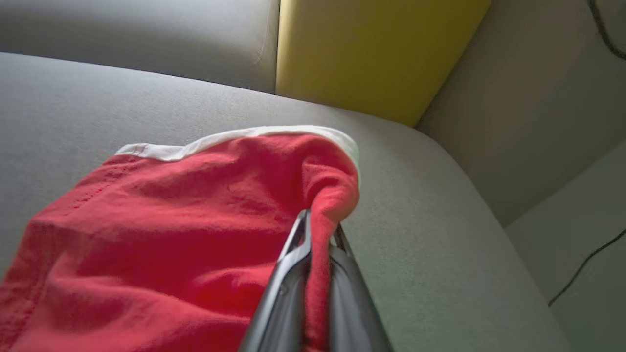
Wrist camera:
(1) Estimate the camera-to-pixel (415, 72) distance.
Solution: 0.400 meters
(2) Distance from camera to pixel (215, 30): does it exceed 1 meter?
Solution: no
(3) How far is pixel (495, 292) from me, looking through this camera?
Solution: 0.232 meters
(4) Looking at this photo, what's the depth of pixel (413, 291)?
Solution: 0.203 meters
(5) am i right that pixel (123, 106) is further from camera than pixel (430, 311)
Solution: yes
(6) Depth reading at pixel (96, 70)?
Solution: 0.299 meters
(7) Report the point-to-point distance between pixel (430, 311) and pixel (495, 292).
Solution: 0.090 meters
